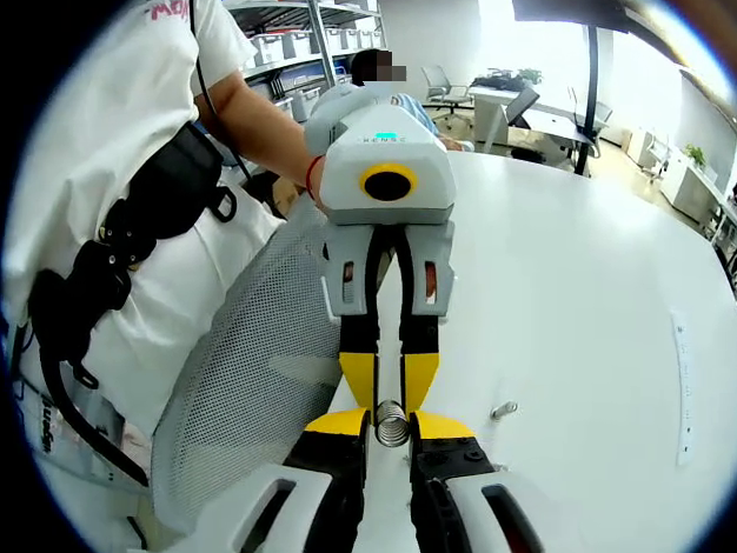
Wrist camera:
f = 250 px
In camera coordinates, the spring at (392,426) has a depth of 101mm.
The range from the camera to point (528,313) is 290mm.
From where the picture was taken, point (340,433) is about 80mm away.
The real-world distance between the spring at (392,426) and point (294,87) is approximately 2421mm.
The distance separating point (442,217) and point (502,161) is roughly 598mm.
From the lens, point (442,217) is about 139mm away.
